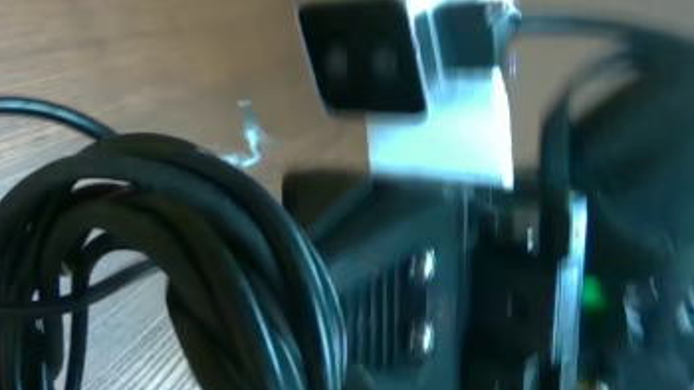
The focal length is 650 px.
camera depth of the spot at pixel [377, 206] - 184 millimeters
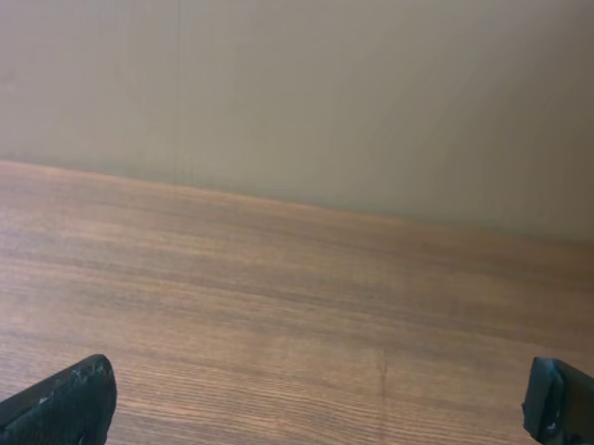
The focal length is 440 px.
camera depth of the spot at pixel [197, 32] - 559 millimeters
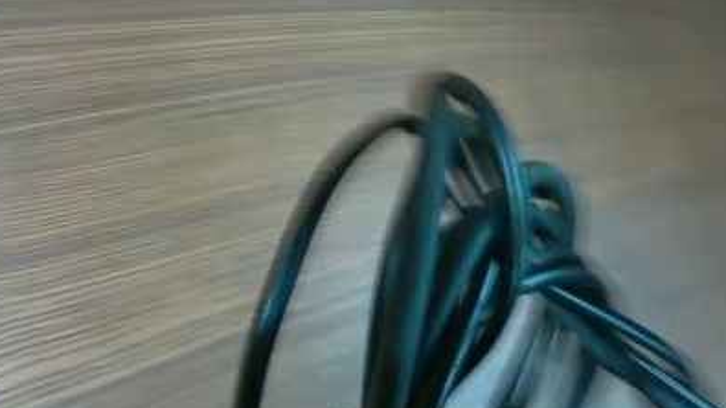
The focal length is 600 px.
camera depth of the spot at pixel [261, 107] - 302 millimeters
